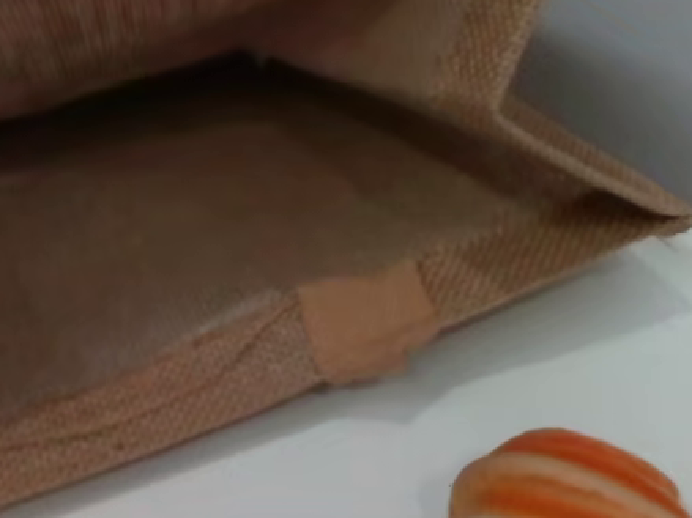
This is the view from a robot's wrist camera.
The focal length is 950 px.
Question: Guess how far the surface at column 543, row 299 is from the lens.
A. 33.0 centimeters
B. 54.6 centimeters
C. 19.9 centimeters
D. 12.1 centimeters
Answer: A

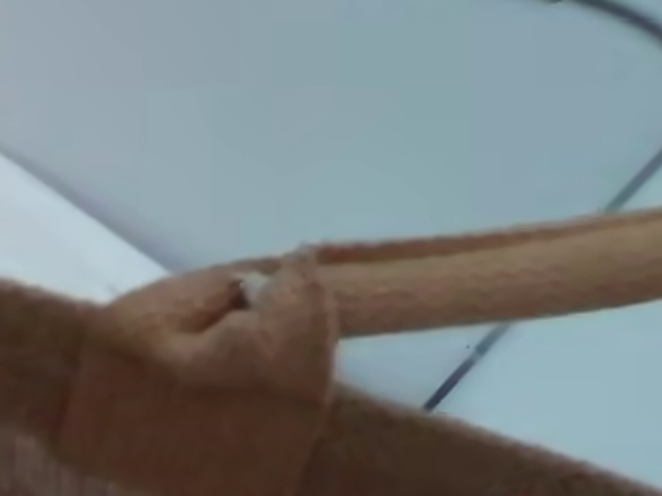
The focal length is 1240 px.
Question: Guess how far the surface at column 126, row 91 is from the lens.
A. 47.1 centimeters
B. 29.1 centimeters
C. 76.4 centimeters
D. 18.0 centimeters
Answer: C

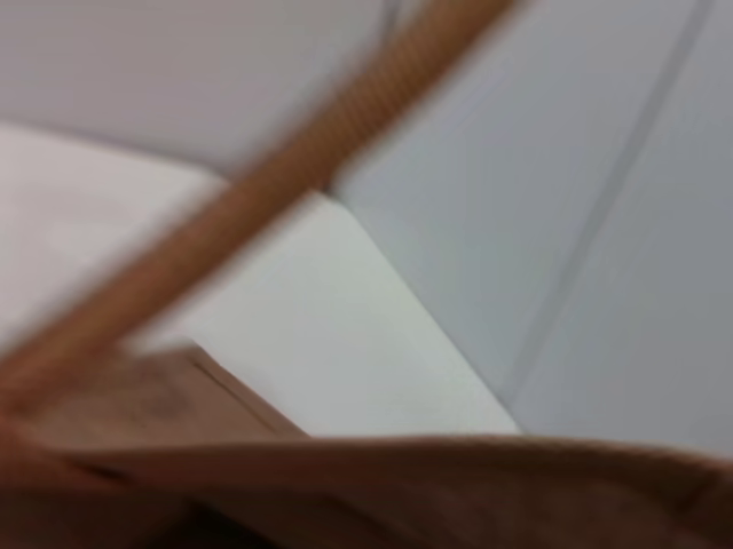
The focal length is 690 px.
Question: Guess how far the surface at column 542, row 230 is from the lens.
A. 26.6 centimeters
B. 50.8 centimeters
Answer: B

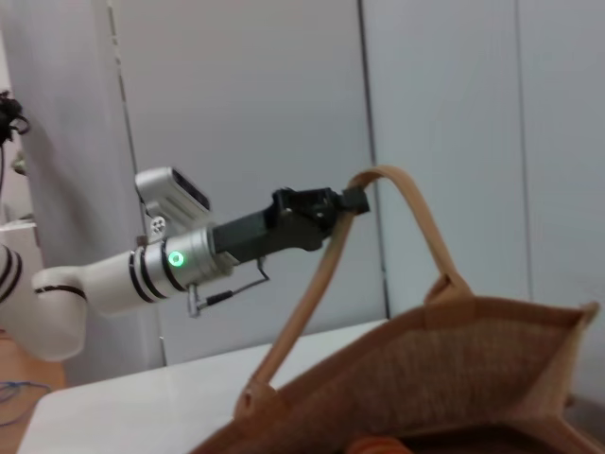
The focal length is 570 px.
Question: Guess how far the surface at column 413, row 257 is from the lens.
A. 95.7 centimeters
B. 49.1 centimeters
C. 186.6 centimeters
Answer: A

